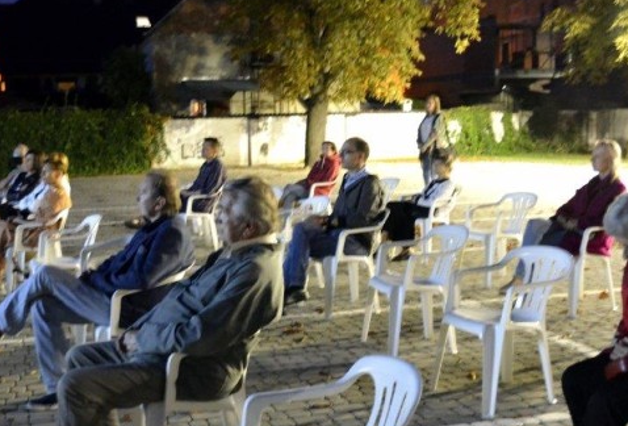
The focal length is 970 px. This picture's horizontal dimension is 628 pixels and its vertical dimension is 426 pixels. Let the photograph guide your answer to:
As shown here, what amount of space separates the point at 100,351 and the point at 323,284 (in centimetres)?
429

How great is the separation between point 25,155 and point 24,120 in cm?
1408

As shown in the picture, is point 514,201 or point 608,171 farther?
point 514,201

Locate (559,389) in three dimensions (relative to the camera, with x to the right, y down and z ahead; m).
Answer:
(1.45, 1.05, 5.87)

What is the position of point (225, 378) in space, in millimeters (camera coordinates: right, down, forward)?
(-378, 702, 4114)

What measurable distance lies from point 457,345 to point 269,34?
16904 mm

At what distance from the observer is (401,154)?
1165 inches

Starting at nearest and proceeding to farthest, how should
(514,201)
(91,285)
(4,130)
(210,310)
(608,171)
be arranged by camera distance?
(210,310), (91,285), (608,171), (514,201), (4,130)

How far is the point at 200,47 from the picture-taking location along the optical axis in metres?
33.8

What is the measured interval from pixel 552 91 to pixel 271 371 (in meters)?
33.2

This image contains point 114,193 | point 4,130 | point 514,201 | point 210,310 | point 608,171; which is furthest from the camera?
point 4,130

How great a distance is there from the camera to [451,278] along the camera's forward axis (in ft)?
19.3

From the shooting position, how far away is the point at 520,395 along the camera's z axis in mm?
5748

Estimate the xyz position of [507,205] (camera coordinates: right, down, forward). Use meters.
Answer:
(2.98, -0.11, 15.17)

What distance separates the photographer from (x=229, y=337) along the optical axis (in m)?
4.00

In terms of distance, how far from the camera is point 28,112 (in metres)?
24.3

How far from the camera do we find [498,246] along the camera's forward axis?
10.6 m

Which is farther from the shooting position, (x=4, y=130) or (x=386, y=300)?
(x=4, y=130)

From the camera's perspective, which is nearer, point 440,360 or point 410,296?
point 440,360

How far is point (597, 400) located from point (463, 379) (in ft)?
7.60

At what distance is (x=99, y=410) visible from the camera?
396 centimetres

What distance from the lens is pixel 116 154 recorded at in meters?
24.9

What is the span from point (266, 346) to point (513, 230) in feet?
11.5
